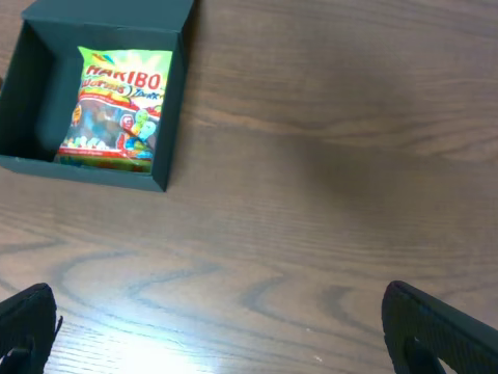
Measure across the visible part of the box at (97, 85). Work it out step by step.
Actual span ≈ 21.2 cm
Edges: (7, 74), (182, 96)
Span in pixels = √((182 - 7)² + (96 - 74)²) = 176 px
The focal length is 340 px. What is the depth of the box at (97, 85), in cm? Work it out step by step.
Distance from the camera = focal length · actual span / span in pixels = 340 · 21.2 / 176 = 41.0 cm
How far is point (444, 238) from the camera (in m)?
0.412
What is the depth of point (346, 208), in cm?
42.4
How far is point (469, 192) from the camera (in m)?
0.424
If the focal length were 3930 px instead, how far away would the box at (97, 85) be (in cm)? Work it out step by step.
Distance from the camera = focal length · actual span / span in pixels = 3930 · 21.2 / 176 = 473.4 cm
